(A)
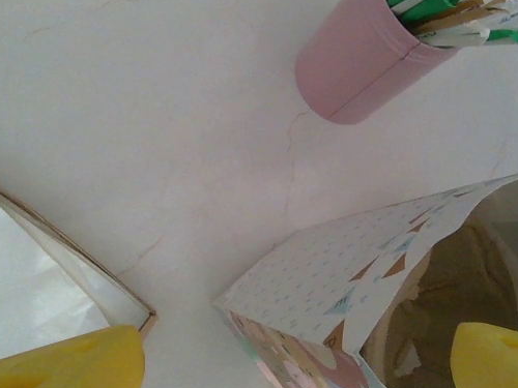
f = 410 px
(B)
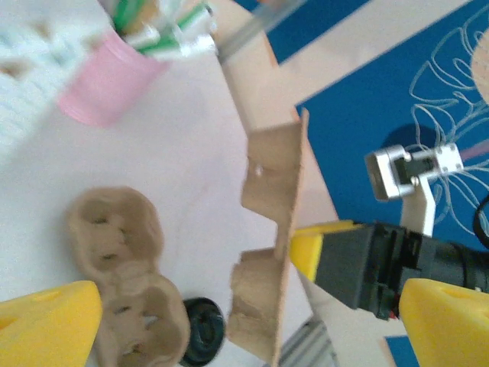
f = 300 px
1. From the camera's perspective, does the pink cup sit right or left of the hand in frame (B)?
Left.
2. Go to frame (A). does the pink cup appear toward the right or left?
Right.
